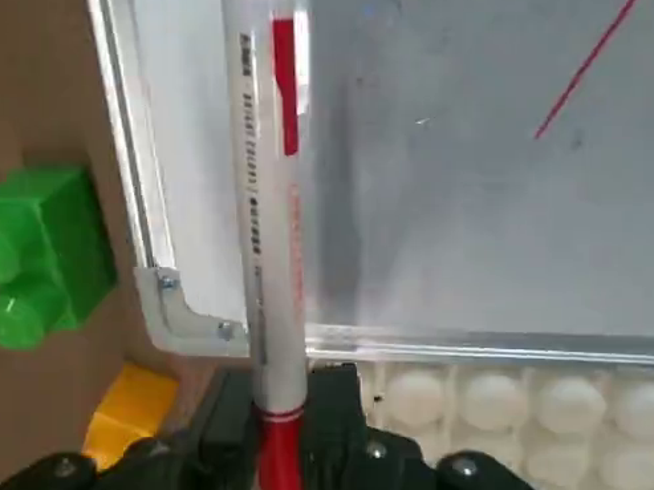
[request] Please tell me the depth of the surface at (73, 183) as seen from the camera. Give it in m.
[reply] 0.215
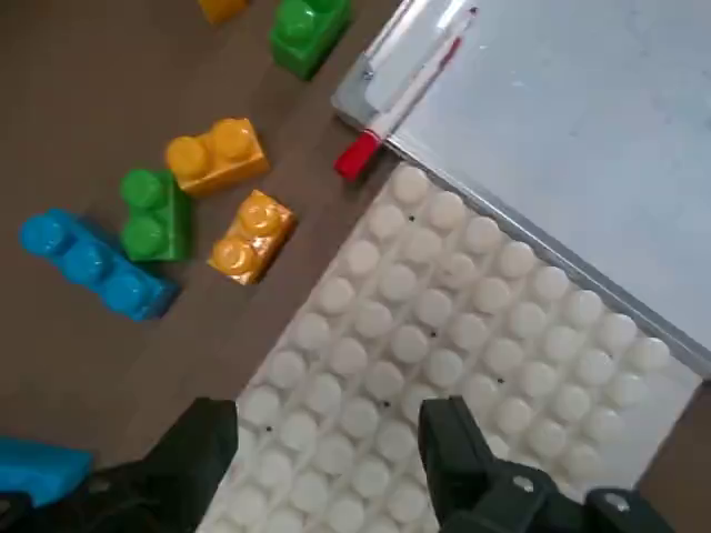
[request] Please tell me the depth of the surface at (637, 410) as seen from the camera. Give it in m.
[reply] 0.336
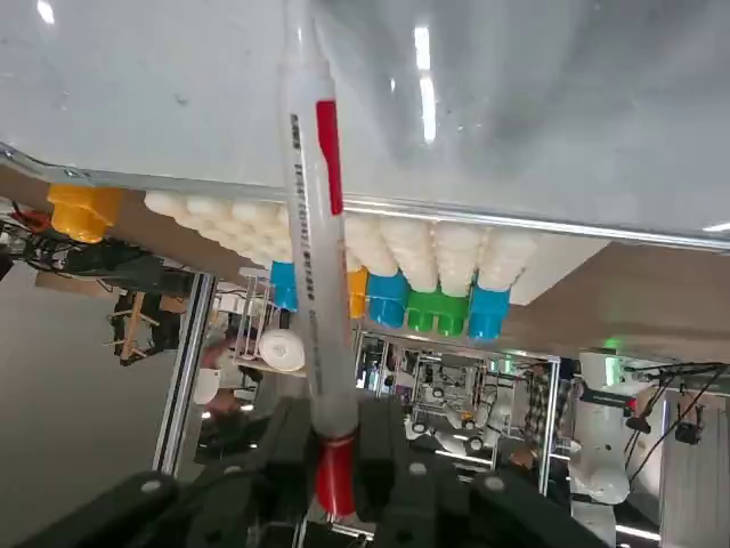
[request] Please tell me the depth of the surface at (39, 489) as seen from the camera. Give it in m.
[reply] 3.343
